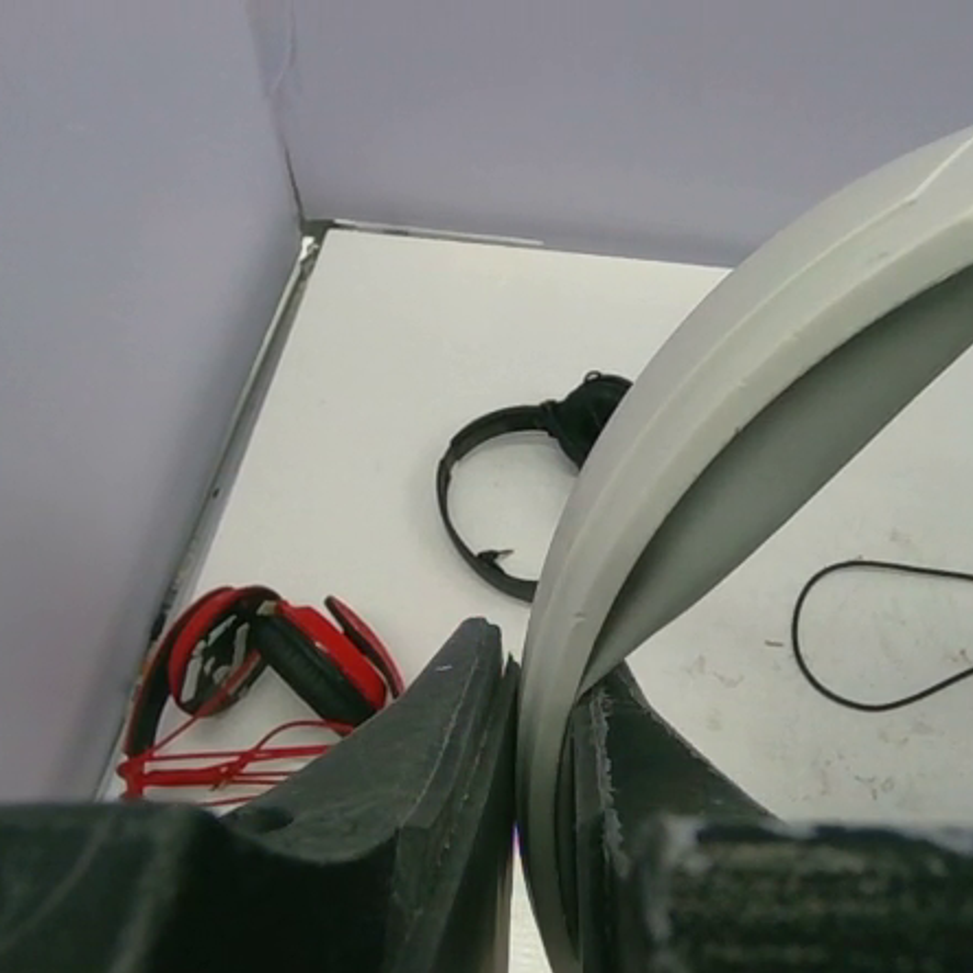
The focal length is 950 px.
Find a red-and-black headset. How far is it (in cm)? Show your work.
Position in the image: (242, 634)
Edges: (144, 677), (382, 643)
Apparent size = sqrt((382 - 144)**2 + (677 - 643)**2) = 240 px
Real size ~ 13.9 cm
Distance = focal length * real size / apparent size = 950 * 13.9 / 240 = 55.0 cm
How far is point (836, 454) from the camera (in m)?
0.108
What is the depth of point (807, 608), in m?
0.642
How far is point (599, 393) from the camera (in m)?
0.651
